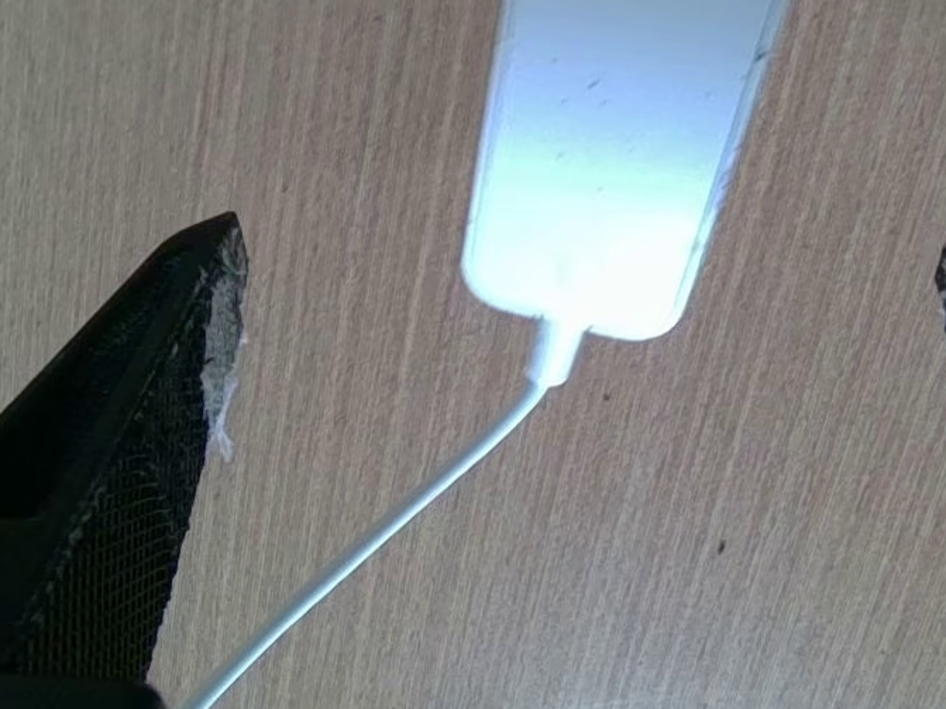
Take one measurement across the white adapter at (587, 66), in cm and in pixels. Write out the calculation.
Physical size ≈ 2.9 cm
Endpoints: (497, 48), (752, 101)
Size in pixels = √((752 - 497)² + (101 - 48)²) = 260 px
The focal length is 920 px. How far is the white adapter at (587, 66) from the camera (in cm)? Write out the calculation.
Depth = focal length × physical size / size in pixels = 920 × 2.9 / 260 = 10.3 cm
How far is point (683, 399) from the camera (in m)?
0.17
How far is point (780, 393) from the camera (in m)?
0.17
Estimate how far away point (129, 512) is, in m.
0.08
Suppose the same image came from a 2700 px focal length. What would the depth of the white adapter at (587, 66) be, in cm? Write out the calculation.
Depth = focal length × physical size / size in pixels = 2700 × 2.9 / 260 = 30.1 cm
